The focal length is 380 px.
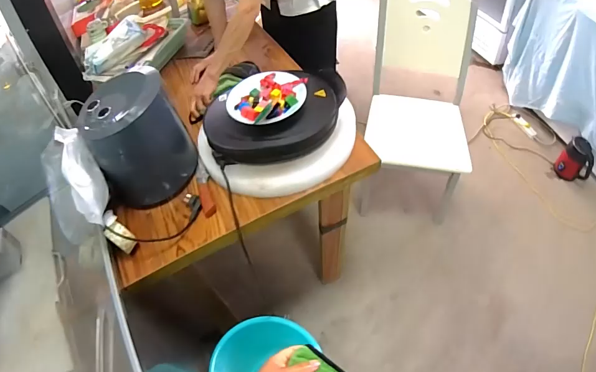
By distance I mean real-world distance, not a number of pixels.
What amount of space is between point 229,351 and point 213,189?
0.50 m

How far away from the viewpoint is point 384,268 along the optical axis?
151.7 cm

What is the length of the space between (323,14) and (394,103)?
0.49 m

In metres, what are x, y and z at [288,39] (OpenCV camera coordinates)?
(-0.043, -0.521, 1.283)

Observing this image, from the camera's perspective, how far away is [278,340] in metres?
1.09

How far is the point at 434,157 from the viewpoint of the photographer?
128.0cm

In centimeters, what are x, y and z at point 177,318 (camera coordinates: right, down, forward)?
(-34.4, 35.9, 98.9)

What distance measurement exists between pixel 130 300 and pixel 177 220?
222 millimetres

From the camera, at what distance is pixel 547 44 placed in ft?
5.21

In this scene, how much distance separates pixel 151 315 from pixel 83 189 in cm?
37.3

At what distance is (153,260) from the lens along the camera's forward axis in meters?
0.85

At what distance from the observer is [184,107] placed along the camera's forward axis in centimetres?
115.7

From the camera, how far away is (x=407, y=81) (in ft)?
6.54

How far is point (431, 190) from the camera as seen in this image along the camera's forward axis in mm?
1613

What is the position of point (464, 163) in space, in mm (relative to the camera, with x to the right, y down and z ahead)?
(581, -94, 1260)

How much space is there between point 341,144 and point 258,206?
25.8 cm

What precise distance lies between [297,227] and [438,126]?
0.68 meters

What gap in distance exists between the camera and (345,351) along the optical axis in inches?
53.60
